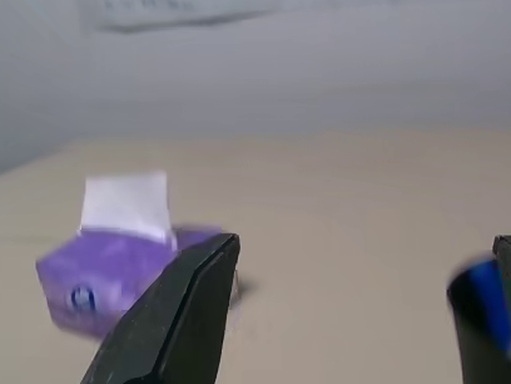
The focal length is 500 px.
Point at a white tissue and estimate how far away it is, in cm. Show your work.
Pixel: (128, 203)
Edge pixels: (127, 175), (127, 232)
Size in the image = 232 - 175 = 57 px
True size: about 4.7 cm
Distance = focal length * true size / size in the image = 500 * 4.7 / 57 = 41.2 cm
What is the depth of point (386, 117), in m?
1.434
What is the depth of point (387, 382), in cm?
31.3
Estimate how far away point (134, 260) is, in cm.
36.6
